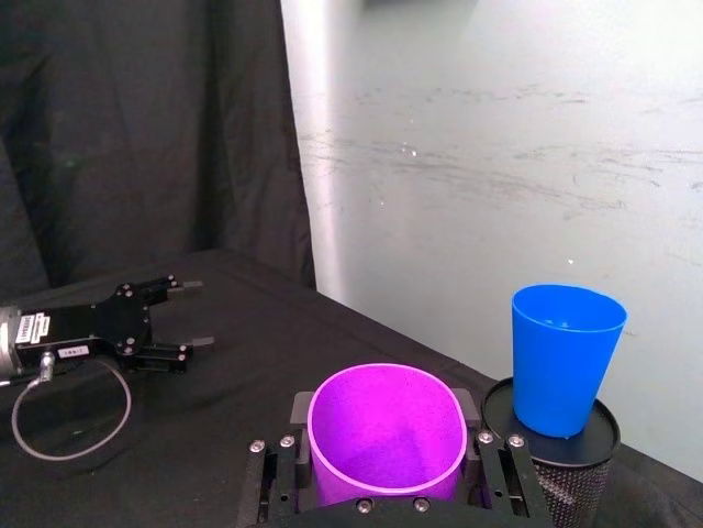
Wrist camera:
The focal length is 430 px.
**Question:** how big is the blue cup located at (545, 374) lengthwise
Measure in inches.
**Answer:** 3.8

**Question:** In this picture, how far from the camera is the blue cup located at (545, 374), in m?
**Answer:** 0.251

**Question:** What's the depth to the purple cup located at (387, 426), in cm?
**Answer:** 16.7

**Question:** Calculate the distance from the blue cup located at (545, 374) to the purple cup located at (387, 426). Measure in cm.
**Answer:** 13.0

